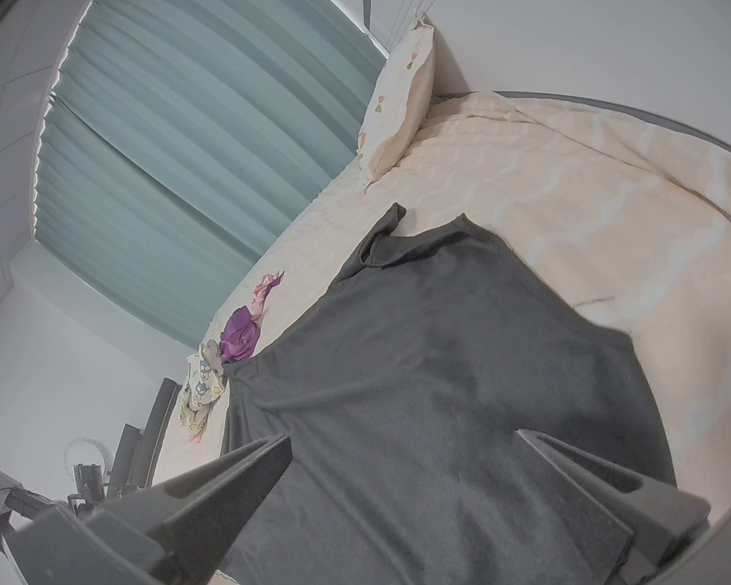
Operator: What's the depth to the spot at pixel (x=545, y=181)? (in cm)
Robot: 20.5 centimeters.
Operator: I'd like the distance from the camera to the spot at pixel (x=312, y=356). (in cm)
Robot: 31.5 centimeters.
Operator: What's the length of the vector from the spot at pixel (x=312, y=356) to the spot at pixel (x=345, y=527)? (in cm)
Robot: 20.4 centimeters.
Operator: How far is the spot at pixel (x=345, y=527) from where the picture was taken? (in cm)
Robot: 14.2 centimeters.
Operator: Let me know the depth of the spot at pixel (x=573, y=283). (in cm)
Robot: 13.0 centimeters.
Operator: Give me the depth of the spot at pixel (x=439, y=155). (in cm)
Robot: 43.5 centimeters.
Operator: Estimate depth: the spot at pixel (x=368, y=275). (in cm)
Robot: 32.5 centimeters.
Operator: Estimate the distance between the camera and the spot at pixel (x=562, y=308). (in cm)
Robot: 12.2 centimeters.
